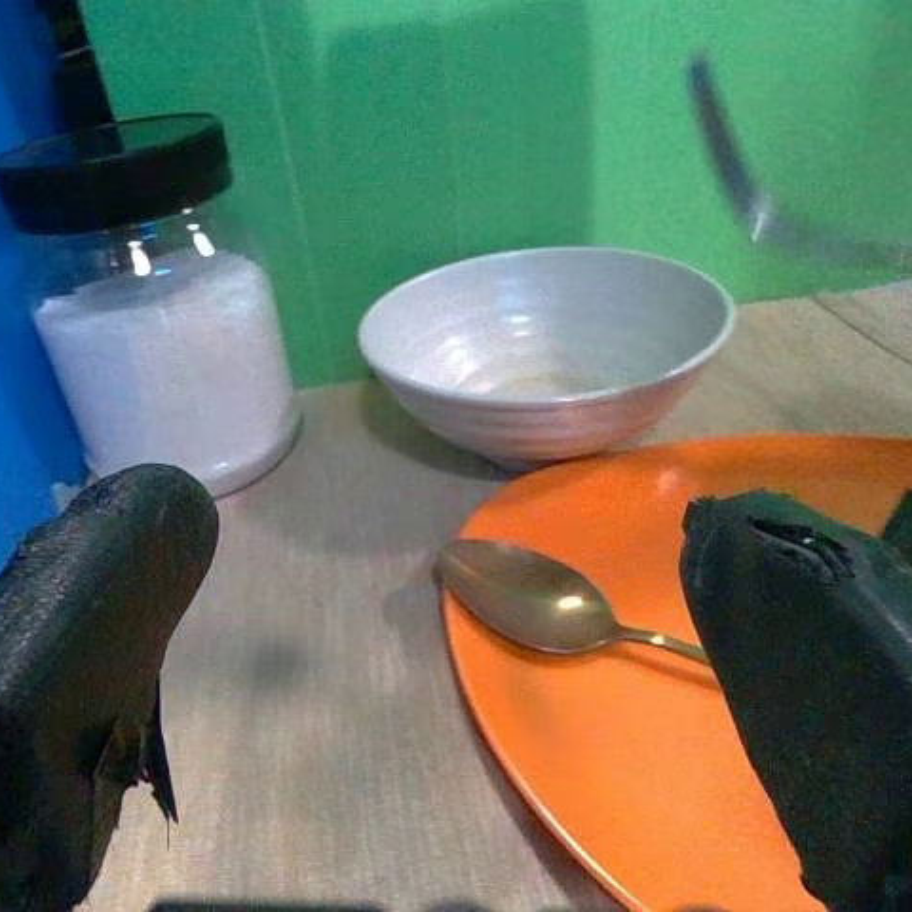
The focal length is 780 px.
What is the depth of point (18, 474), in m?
0.317
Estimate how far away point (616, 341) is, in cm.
37.3
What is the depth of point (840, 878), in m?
0.072
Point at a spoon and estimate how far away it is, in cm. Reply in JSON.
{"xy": [540, 603], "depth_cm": 24.8}
